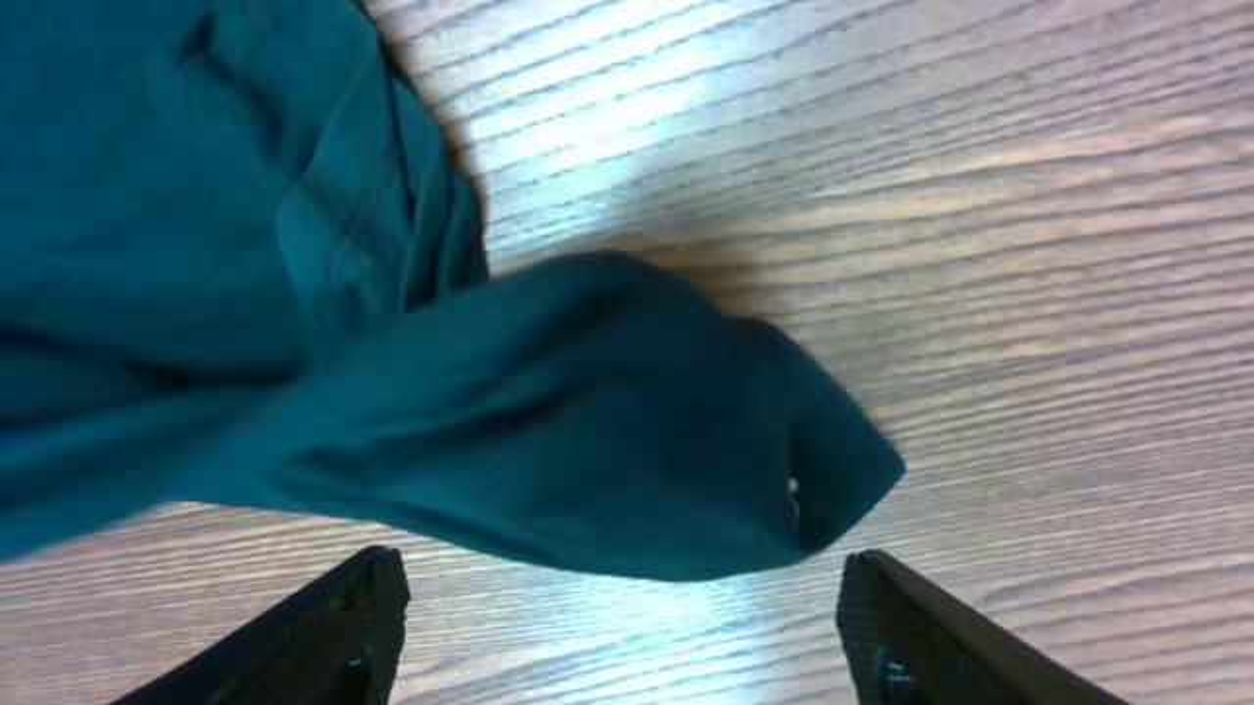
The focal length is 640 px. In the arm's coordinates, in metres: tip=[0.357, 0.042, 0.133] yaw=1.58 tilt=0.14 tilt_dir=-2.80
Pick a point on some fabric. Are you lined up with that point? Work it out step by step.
Fabric: pixel (271, 353)
Spot straight below the gripper: (640, 342)
Gap right in the image ≈ -0.136 m
Gap up in the image ≈ -0.009 m
Image right, in the arm's axes = (cos(yaw), sin(yaw)) = (cos(1.58), sin(1.58)) = (-0.009, 1.000)
Image up, in the arm's axes = (-sin(yaw), cos(yaw)) = (-1.000, -0.009)
Move = gap right × image right + gap up × image up = -0.136 × (-0.009, 1.000) + (-0.009) × (-1.000, -0.009) = (0.010, -0.136) m
New position = tip + move = (0.357, 0.042) + (0.010, -0.136) = (0.367, -0.094) m
Distance to move = √(0.010² + (-0.136)²) = 0.136 m
Lined up (within 0.02 m)? 0.136 ≥ 0.02, so no
